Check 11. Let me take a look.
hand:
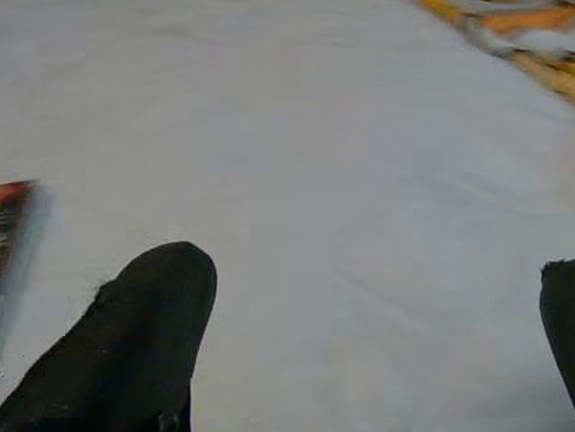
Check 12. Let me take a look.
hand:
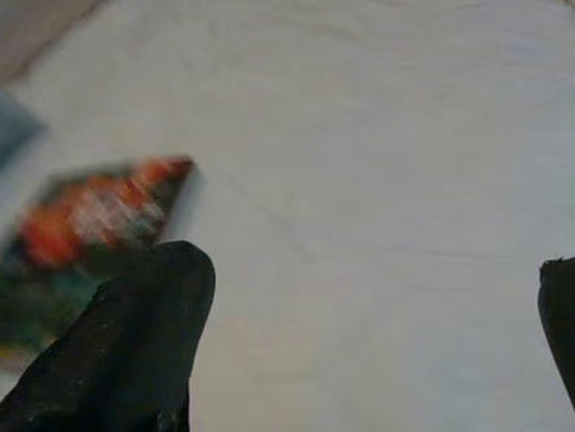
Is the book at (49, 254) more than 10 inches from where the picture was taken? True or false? True
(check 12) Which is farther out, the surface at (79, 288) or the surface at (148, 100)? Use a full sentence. Between the surface at (148, 100) and the surface at (79, 288), the one that lies farther from the camera is the surface at (148, 100).
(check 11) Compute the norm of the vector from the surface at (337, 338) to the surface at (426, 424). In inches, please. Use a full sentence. The Euclidean distance from the surface at (337, 338) to the surface at (426, 424) measures 2.7 inches.
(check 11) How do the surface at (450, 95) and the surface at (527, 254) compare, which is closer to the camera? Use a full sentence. Of the surface at (450, 95) and the surface at (527, 254), the shallower in depth is the surface at (527, 254).
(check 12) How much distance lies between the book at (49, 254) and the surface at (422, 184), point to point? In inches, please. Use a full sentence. The vector from the book at (49, 254) to the surface at (422, 184) has a length of 11.6 inches.
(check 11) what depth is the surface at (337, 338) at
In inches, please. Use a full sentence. Measured from the camera, the surface at (337, 338) is 11.8 inches away.
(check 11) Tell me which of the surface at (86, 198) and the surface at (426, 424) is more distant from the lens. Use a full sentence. Of the two, the surface at (86, 198) and the surface at (426, 424), the farther is the surface at (86, 198).
